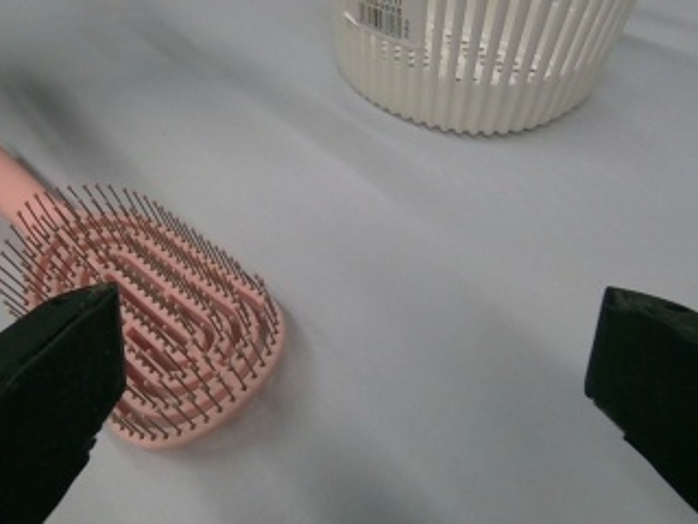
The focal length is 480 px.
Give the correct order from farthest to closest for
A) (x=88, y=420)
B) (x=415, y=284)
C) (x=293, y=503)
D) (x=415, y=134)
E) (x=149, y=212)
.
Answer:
(x=415, y=134) → (x=149, y=212) → (x=415, y=284) → (x=293, y=503) → (x=88, y=420)

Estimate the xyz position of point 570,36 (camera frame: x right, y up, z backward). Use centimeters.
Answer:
(9.2, 9.4, -20.5)

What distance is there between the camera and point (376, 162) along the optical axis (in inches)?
9.30

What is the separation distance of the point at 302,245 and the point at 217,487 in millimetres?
100

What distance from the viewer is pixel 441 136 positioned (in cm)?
24.6

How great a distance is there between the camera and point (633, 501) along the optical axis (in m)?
0.142

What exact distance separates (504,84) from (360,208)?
8.4cm

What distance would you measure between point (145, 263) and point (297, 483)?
0.103 m

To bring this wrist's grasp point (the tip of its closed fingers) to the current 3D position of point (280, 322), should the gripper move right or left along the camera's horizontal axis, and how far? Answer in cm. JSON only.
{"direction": "left", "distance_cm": 2.4}

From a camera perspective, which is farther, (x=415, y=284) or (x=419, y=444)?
(x=415, y=284)

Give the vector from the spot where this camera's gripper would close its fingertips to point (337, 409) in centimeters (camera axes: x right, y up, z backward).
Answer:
(-0.3, -4.3, -4.7)

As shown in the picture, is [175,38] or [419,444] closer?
[419,444]

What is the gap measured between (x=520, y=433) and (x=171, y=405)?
111 millimetres

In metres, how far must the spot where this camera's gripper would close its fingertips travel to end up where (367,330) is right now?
0.069

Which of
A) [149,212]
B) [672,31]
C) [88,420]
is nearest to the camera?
[88,420]

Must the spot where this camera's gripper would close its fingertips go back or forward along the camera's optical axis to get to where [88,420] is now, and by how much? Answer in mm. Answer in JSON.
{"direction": "back", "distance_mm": 44}

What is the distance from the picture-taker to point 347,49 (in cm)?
25.3

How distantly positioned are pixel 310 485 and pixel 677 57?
300 mm

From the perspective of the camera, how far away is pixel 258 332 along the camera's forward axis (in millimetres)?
159

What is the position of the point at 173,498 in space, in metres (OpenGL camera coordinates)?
(-0.055, -0.074, -0.143)

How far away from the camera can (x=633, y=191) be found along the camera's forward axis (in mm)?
219

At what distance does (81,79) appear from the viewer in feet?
0.988

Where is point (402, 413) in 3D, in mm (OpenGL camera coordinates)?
(17, -50, -159)

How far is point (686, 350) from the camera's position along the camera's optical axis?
0.244 feet

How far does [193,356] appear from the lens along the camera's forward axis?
0.156 meters

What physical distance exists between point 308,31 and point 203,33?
0.077 meters

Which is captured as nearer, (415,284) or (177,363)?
(177,363)
